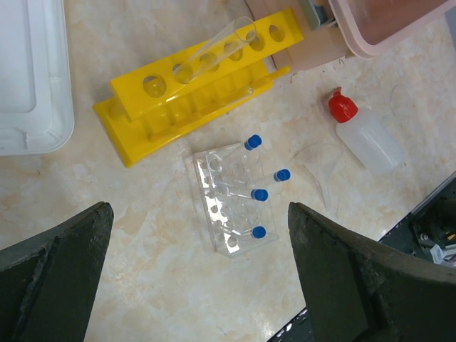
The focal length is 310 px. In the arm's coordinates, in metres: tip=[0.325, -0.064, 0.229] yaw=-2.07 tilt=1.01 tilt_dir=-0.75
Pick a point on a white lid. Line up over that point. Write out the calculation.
White lid: pixel (8, 63)
Going straight down, the gripper lands at: (128, 204)
Offset right in the image ≈ -0.126 m
Offset up in the image ≈ 0.139 m
Image right, in the arm's axes = (cos(yaw), sin(yaw)) = (cos(-2.07), sin(-2.07)) = (-0.479, -0.878)
Image up, in the arm's axes = (-sin(yaw), cos(yaw)) = (0.878, -0.479)
Move = offset right × image right + offset up × image up = -0.126 × (-0.479, -0.878) + 0.139 × (0.878, -0.479) = (0.182, 0.044) m
Goal = tip + move = (0.325, -0.064) + (0.182, 0.044) = (0.507, -0.020) m
Length of the move = √(0.182² + 0.044²) = 0.187 m
Lined up to begin with (within 0.02 m)? 0.187 ≥ 0.02, so no
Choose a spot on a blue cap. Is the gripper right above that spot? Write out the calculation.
Blue cap: pixel (257, 233)
Going straight down, the gripper lands at: (128, 204)
Offset right in the image ≈ 0.125 m
Offset up in the image ≈ -0.030 m
Image right, in the arm's axes = (cos(yaw), sin(yaw)) = (cos(-2.07), sin(-2.07)) = (-0.479, -0.878)
Image up, in the arm's axes = (-sin(yaw), cos(yaw)) = (0.878, -0.479)
Move = offset right × image right + offset up × image up = 0.125 × (-0.479, -0.878) + (-0.030) × (0.878, -0.479) = (-0.086, -0.095) m
Goal = tip + move = (0.325, -0.064) + (-0.086, -0.095) = (0.239, -0.159) m
Length of the move = √((-0.086)² + (-0.095)²) = 0.128 m
Lined up (within 0.02 m)? 0.128 ≥ 0.02, so no
